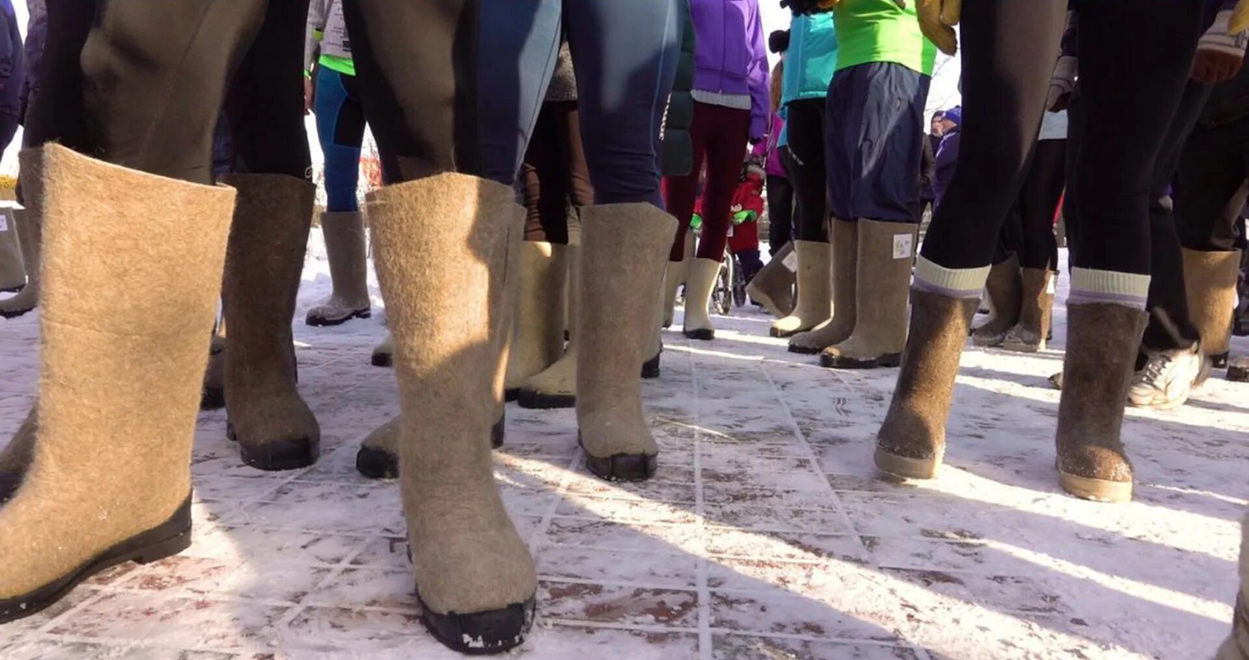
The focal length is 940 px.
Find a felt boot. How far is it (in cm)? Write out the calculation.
Position in the image: (266, 321)
Endpoints: (266, 174), (268, 469)
Size in the image = √((268 - 266)² + (469 - 174)²) = 295 px
Physical size ≈ 38.1 cm
Distance from the camera = focal length · physical size / size in the image = 940 · 38.1 / 295 = 121.4 cm
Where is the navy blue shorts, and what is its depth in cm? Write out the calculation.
Position in the image: (874, 141)
Endpoints: (871, 219), (879, 62)
Size in the image = √((879 - 871)² + (219 - 62)²) = 157 px
Physical size ≈ 35.6 cm
Distance from the camera = focal length · physical size / size in the image = 940 · 35.6 / 157 = 213.1 cm
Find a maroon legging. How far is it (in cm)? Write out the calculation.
Position in the image: (721, 178)
Endpoints: (682, 259), (725, 108)
Size in the image = √((725 - 682)² + (259 - 108)²) = 157 px
Physical size ≈ 42.9 cm
Distance from the camera = focal length · physical size / size in the image = 940 · 42.9 / 157 = 256.9 cm
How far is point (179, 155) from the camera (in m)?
0.920
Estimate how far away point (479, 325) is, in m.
0.942
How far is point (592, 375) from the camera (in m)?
1.289
